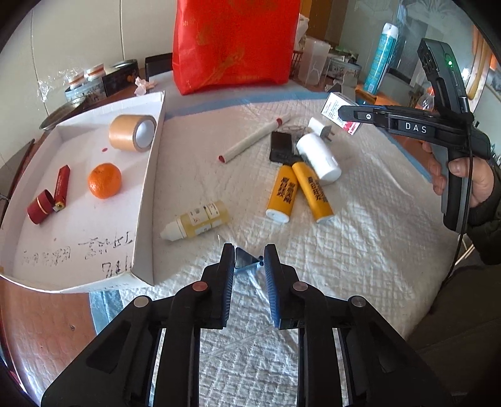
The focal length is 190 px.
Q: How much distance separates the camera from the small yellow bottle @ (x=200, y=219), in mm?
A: Somewhere near 157 mm.
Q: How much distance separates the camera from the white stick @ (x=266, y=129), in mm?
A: Somewhere near 265 mm.
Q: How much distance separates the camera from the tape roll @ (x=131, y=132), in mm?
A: Somewhere near 185 mm.
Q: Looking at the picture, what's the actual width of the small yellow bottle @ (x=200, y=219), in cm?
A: 2.1 cm, roughly.
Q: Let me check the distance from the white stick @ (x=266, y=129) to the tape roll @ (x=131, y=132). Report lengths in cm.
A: About 18.4 cm, straight-line.
